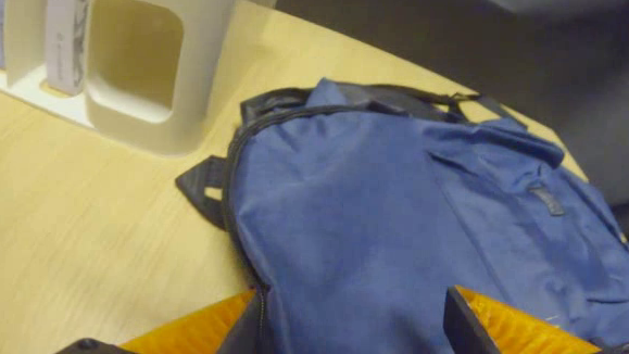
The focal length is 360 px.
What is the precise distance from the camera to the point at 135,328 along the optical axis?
15.1 centimetres

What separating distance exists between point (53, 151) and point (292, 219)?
0.622 feet

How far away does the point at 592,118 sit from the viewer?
21.87 inches

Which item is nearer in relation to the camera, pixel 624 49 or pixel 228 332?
pixel 228 332

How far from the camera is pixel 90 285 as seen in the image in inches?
6.23

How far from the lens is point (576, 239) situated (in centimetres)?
24.4

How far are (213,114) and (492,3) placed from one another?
1.695 ft

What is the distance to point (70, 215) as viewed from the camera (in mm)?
184

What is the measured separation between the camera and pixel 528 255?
22.0 cm

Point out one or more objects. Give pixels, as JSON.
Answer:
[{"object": "blue schoolbag", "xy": [404, 256]}, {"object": "cream bookshelf rack", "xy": [142, 27]}]

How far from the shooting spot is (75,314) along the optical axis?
0.467 feet

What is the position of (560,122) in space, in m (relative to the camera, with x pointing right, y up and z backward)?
(0.488, 0.125, -0.590)

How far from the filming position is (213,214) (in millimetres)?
217

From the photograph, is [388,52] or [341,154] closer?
[341,154]

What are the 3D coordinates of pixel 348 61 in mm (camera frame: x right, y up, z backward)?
(48, 197, -510)

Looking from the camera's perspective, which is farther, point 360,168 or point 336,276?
point 360,168

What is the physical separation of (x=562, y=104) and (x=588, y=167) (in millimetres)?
182

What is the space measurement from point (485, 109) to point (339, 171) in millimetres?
413
